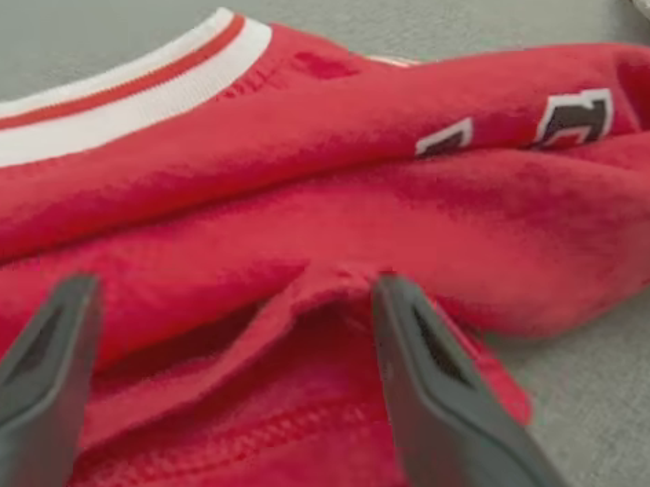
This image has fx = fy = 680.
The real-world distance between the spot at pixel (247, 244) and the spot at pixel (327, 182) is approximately 0.9 in.
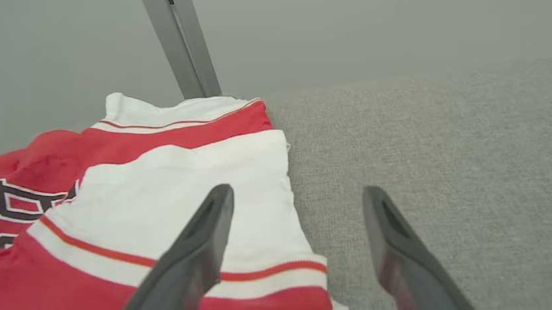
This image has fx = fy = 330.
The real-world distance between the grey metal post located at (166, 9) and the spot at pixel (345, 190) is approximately 19.1 in.
